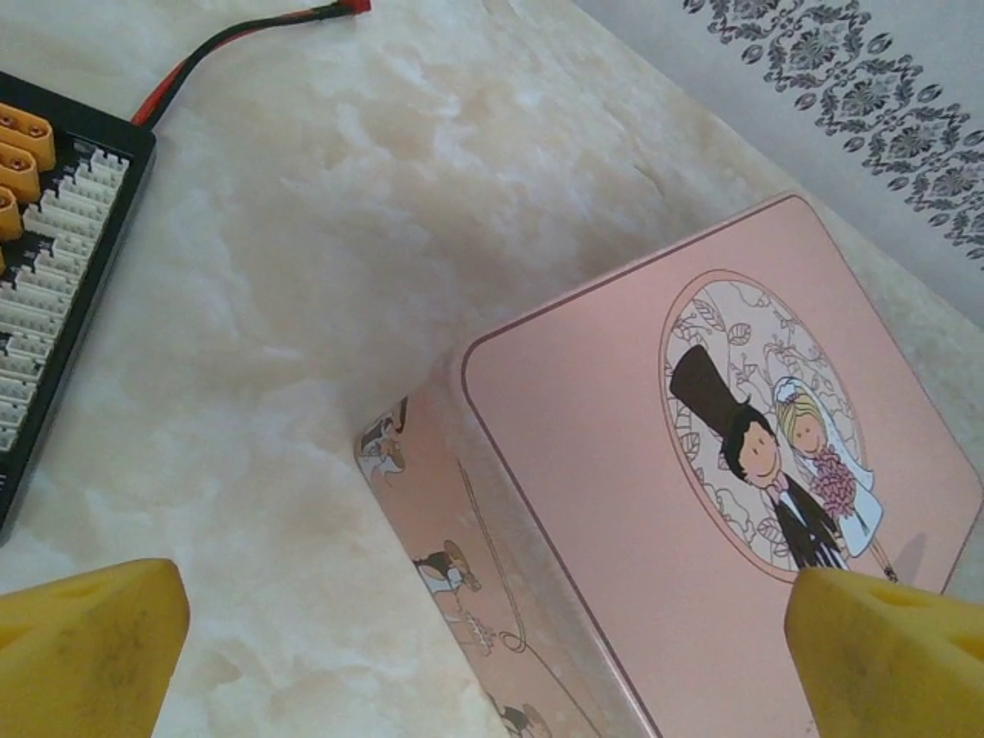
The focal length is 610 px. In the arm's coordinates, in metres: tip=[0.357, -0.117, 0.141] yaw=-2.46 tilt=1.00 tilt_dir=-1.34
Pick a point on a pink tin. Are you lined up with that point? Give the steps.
Pink tin: pixel (694, 460)
Spot straight below the gripper: (269, 610)
Error right in the picture ≈ 0.105 m
Error up in the picture ≈ 0.046 m
Picture right, in the arm's axes = (cos(yaw), sin(yaw)) = (cos(-2.46), sin(-2.46)) = (-0.777, -0.630)
Picture up, in the arm's axes = (-sin(yaw), cos(yaw)) = (0.630, -0.777)
Move = error right * picture right + error up * picture up = 0.105 * (-0.777, -0.630) + 0.046 * (0.630, -0.777) = (-0.053, -0.102) m
Target = tip + move = (0.357, -0.117) + (-0.053, -0.102) = (0.304, -0.219) m
Length of the move = sqrt((-0.053)^2 + (-0.102)^2) = 0.115 m
Lined up (within 0.02 m)? 0.115 >= 0.02, so no
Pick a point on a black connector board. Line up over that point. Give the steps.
Black connector board: pixel (48, 291)
Spot straight below the gripper: (269, 610)
Error right in the picture ≈ -0.082 m
Error up in the picture ≈ 0.088 m
Picture right, in the arm's axes = (cos(yaw), sin(yaw)) = (cos(-2.46), sin(-2.46)) = (-0.777, -0.630)
Picture up, in the arm's axes = (-sin(yaw), cos(yaw)) = (0.630, -0.777)
Move = error right * picture right + error up * picture up = -0.082 * (-0.777, -0.630) + 0.088 * (0.630, -0.777) = (0.119, -0.017) m
Target = tip + move = (0.357, -0.117) + (0.119, -0.017) = (0.476, -0.134) m
Length of the move = sqrt(0.119^2 + (-0.017)^2) = 0.120 m
Already lined up (within 0.02 m)? 0.120 >= 0.02, so no
